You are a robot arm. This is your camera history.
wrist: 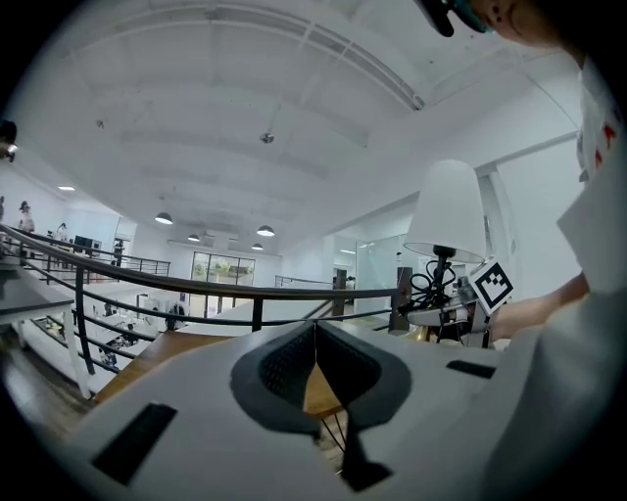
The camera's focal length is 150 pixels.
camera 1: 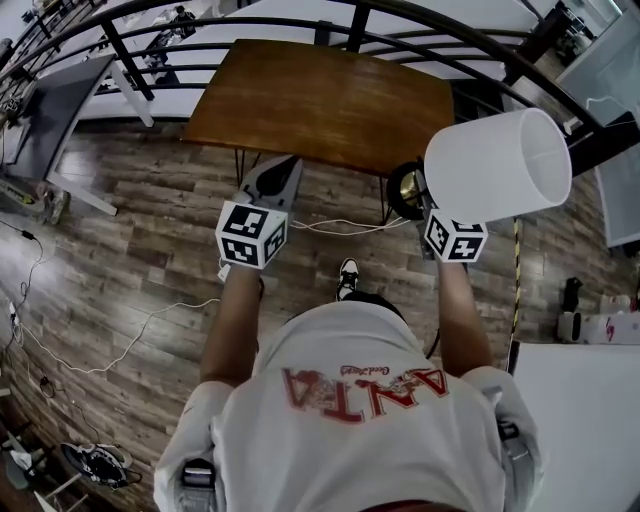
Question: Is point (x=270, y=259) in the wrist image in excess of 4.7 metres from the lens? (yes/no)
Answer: Yes

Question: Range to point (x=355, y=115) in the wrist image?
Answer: 1.86 metres

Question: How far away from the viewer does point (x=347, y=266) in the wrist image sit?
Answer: 4.92 metres

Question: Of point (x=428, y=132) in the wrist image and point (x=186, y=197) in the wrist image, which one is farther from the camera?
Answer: Point (x=186, y=197) in the wrist image

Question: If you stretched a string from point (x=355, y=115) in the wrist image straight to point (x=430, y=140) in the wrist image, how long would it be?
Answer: 1.28 metres

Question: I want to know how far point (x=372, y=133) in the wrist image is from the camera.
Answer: 2.14 metres

